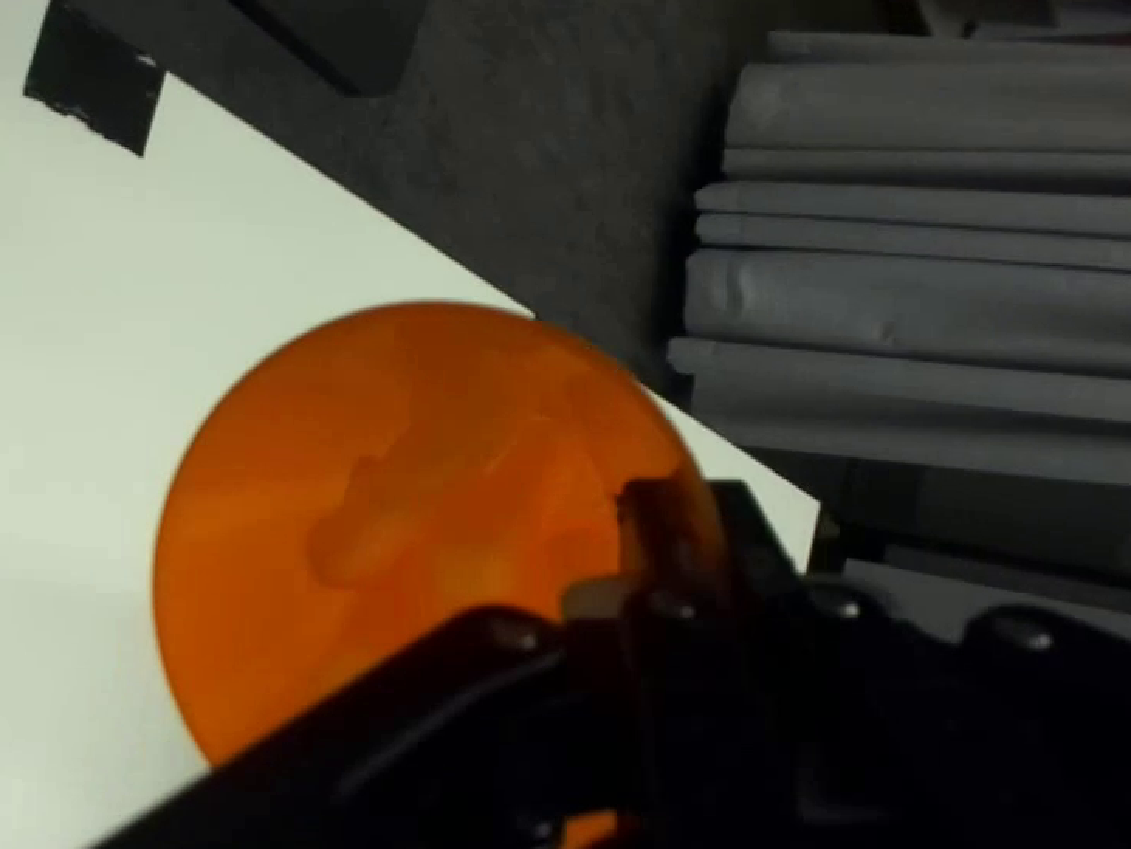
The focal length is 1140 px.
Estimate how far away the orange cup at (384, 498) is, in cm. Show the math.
True size ≈ 8.8 cm
Opposite edges: (152, 592), (648, 393)
Apparent size = √((648 - 152)² + (592 - 393)²) = 534 px
Depth = focal length × true size / apparent size = 1140 × 8.8 / 534 = 18.8 cm
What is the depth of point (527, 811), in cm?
12.3
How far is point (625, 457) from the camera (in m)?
0.17
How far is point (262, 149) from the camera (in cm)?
44.6
